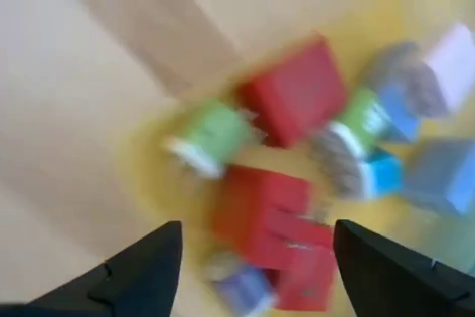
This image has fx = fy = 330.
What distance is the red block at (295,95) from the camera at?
About 18.2 centimeters.

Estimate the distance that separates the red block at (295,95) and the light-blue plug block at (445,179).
About 14.4 centimeters.

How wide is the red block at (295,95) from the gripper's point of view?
About 5.8 centimeters.

